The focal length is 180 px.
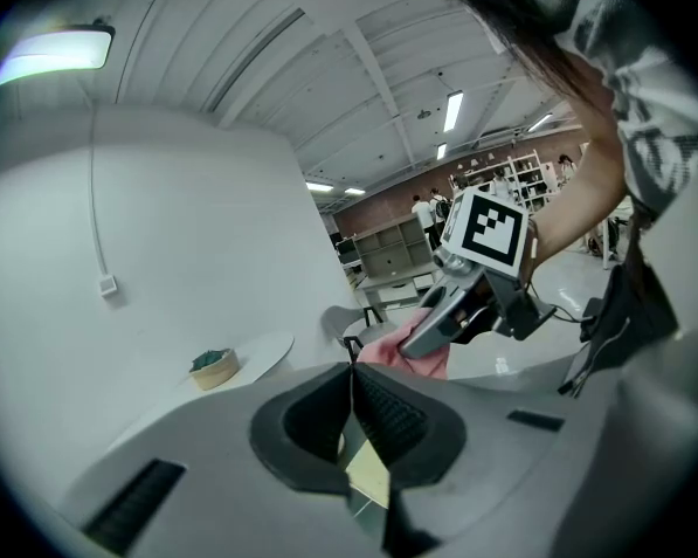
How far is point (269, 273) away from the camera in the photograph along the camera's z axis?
1.280 m

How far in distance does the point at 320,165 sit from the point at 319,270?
2.563 meters

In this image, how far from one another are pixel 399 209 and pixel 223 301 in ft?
16.042

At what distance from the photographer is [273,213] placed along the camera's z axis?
56.26 inches

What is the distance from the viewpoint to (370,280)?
234.2cm

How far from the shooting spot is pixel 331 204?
4.842 m

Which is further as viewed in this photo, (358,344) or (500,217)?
(358,344)

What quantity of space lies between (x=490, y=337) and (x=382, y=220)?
4.233m

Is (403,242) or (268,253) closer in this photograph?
(268,253)

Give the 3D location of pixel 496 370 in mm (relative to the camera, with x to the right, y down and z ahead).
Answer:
(1206, 756, 1110)

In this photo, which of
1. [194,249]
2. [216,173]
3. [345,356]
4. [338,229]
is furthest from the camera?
[338,229]

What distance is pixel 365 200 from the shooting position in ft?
16.623

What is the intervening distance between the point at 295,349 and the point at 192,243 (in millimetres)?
1028

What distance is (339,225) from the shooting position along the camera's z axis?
548.7 cm

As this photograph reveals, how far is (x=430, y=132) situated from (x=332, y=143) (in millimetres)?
2254

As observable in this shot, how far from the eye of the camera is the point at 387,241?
7.049 feet

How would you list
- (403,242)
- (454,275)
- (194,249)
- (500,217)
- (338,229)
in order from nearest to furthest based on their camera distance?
1. (500,217)
2. (454,275)
3. (194,249)
4. (403,242)
5. (338,229)

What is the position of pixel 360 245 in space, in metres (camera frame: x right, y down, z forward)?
(0.158, -0.456, 2.333)

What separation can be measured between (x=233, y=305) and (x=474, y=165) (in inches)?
241.33

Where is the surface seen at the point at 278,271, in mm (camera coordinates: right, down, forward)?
(-565, -55, 1360)

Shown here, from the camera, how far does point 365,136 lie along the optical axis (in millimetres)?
2350

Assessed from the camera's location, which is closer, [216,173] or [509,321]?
[509,321]

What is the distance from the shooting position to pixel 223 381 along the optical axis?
21.06 inches
